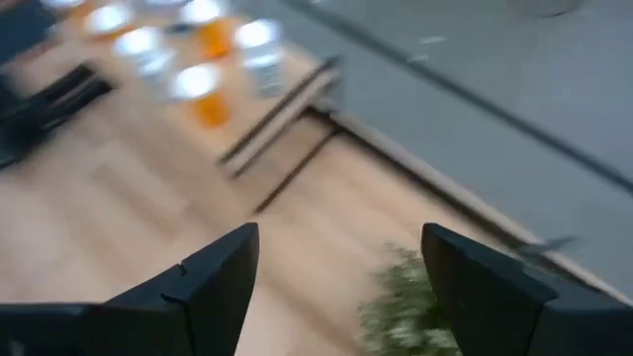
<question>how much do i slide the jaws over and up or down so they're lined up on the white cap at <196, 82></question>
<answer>left by 14 centimetres; up by 3 centimetres</answer>
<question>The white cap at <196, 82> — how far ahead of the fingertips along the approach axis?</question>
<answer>28 centimetres</answer>
